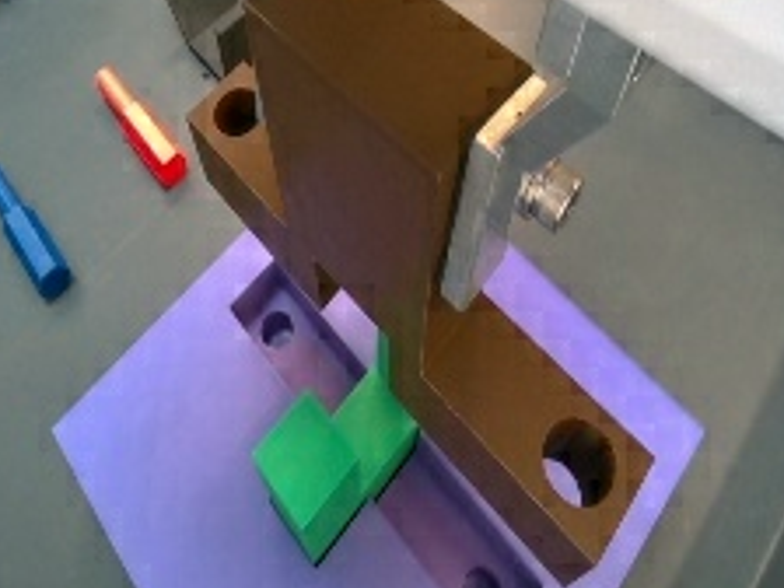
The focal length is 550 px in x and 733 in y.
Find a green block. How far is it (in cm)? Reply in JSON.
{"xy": [309, 470], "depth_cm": 21.0}
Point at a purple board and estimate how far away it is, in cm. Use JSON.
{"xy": [162, 446], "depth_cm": 27.2}
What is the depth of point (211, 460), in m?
0.268
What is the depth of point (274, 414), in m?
0.276
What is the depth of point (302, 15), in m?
0.135
